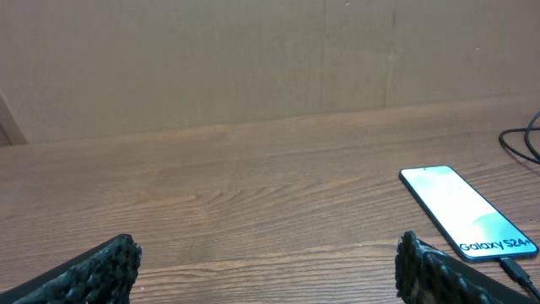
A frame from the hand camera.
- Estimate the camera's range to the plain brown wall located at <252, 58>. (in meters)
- Roughly 0.567 m.
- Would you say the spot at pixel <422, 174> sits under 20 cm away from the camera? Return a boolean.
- False
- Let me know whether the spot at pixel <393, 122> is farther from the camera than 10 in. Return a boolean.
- True
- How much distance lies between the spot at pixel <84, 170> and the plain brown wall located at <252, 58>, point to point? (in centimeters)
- That's roughly 38.2 cm.
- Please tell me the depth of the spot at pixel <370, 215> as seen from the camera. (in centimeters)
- I'd say 33.9 cm.
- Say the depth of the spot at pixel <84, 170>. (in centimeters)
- 49.1 cm.
